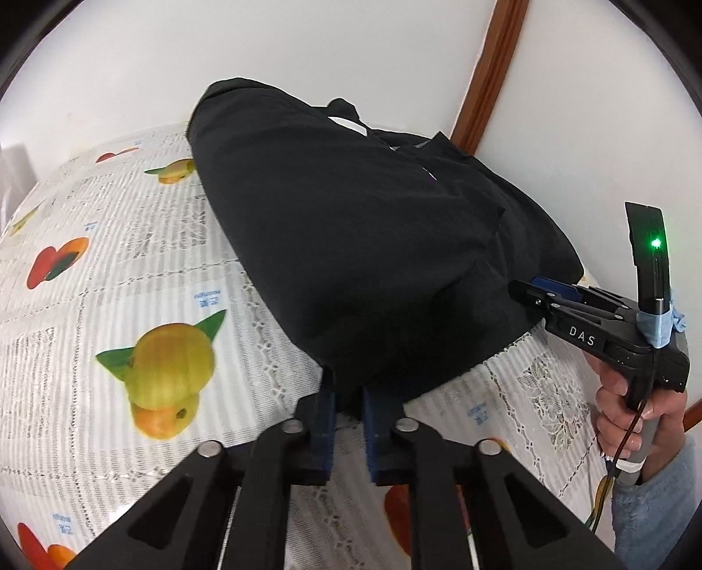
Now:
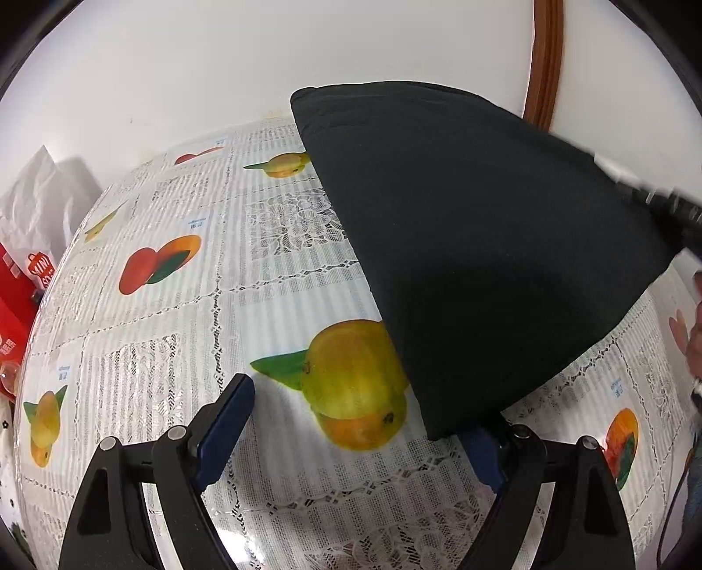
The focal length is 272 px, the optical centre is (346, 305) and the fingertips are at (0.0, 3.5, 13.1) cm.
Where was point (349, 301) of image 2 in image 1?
[174, 306]
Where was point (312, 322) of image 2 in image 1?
[143, 323]
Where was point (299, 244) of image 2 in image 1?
[154, 250]
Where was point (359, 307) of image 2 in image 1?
[180, 311]
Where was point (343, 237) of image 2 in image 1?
[191, 245]
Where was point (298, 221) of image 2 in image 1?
[161, 228]
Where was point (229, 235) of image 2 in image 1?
[108, 239]
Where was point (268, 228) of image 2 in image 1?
[137, 234]
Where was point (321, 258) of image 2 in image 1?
[166, 264]
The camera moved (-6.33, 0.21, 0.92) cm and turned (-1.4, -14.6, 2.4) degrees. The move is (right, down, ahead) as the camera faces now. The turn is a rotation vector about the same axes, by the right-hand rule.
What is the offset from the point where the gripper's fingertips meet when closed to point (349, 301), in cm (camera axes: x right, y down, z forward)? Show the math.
Match in image 1: (174, 306)
Lens distortion: too large to triangulate
Estimated depth ≈ 14.5 cm
Right of the camera = (x - centre x) * depth / focal length = (349 - 346) * 14.5 / 272 = 0.2 cm
Down from the camera = (y - centre y) * depth / focal length = (301 - 305) * 14.5 / 272 = -0.2 cm
Offset = (right, down, depth) - fingertips = (0.2, -0.2, 14.5) - (0.0, 3.5, 13.1) = (0.2, -3.7, 1.4) cm
Would the fingertips close on that exact spot? no
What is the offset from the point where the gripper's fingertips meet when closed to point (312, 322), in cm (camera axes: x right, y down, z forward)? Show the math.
Match in image 1: (143, 323)
Lens distortion: too large to triangulate
Estimated depth ≈ 13.8 cm
Right of the camera = (x - centre x) * depth / focal length = (312 - 346) * 13.8 / 272 = -1.7 cm
Down from the camera = (y - centre y) * depth / focal length = (322 - 305) * 13.8 / 272 = 0.9 cm
Offset = (right, down, depth) - fingertips = (-1.7, 0.9, 13.8) - (0.0, 3.5, 13.1) = (-1.7, -2.6, 0.7) cm
Would the fingertips close on that exact spot? no
